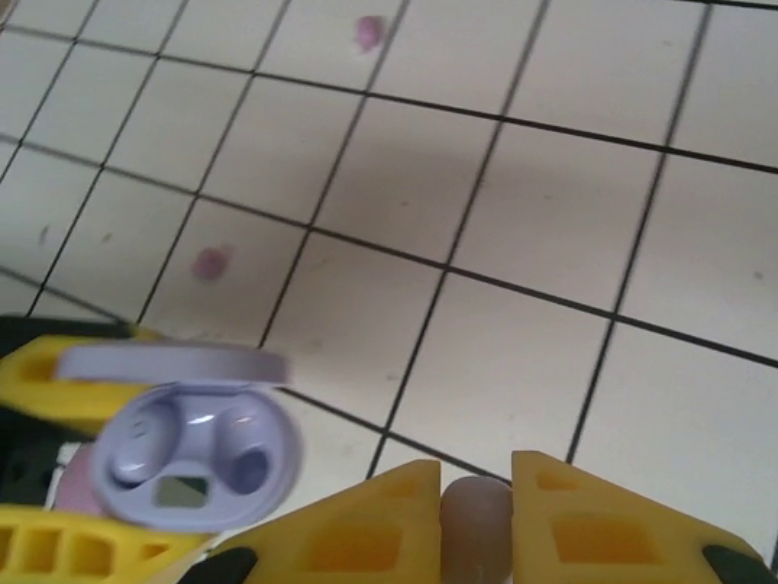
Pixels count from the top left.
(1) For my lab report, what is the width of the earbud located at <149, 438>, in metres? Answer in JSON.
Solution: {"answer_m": 0.015}
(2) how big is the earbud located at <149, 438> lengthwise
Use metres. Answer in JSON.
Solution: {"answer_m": 0.024}
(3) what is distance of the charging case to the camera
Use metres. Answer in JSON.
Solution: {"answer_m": 0.162}
